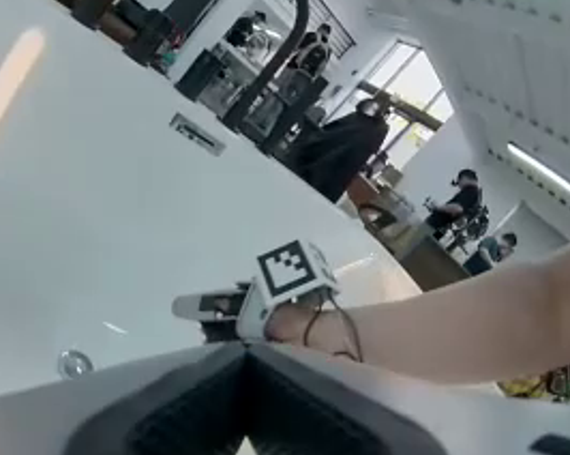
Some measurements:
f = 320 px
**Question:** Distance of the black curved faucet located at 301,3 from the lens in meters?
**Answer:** Roughly 0.469 m.

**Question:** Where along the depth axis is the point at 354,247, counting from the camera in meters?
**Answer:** Roughly 0.923 m.

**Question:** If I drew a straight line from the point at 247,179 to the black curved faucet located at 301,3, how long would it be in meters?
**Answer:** Roughly 0.329 m.

